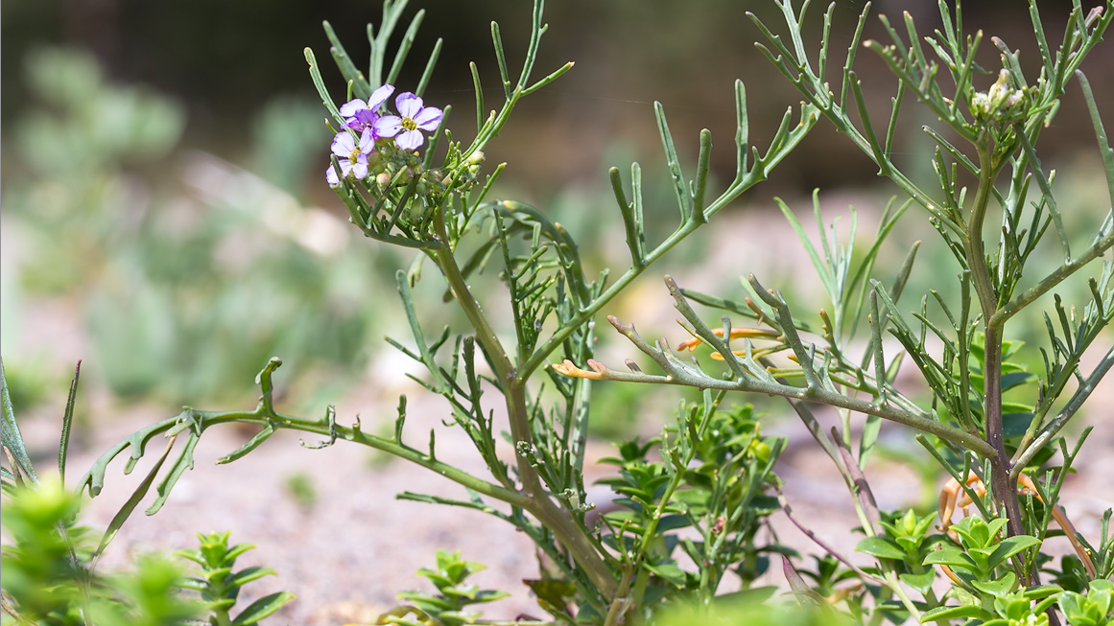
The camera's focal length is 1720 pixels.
What length does the purple flower cluster located at 379,129 have (millimetres)? Roughly is fine. Answer in JSON.
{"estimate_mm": 27}
How far off is the purple flower cluster located at 379,129 from the plant stem located at 990,344 (millimetres)? Roughly is fine. Answer in JSON.
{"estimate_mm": 151}
The plant stem located at 990,344 is how far from the camera (millimetres)? Roughly is fine. Answer in JSON.
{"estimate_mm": 405}
